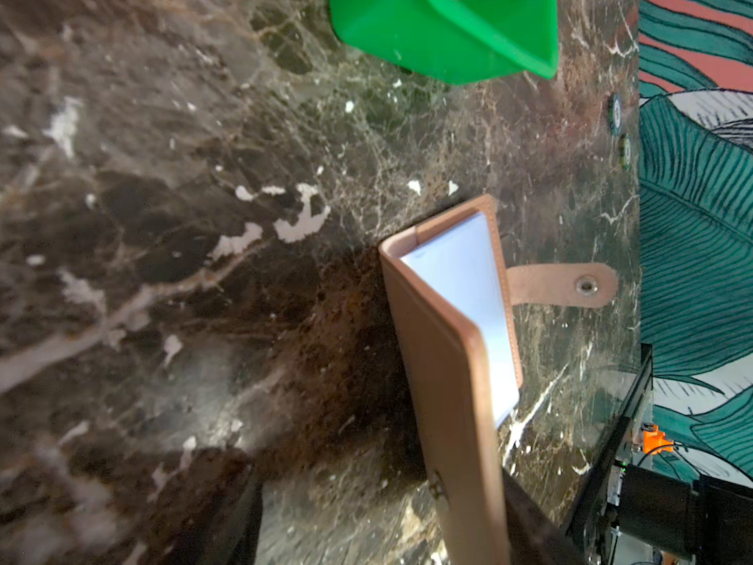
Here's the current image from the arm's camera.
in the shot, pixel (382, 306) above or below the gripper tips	above
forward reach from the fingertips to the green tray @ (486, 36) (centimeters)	6.0
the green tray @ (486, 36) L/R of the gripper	right
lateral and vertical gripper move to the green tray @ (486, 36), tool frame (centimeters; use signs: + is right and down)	[3.7, -10.2]
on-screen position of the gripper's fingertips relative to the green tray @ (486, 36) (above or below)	below
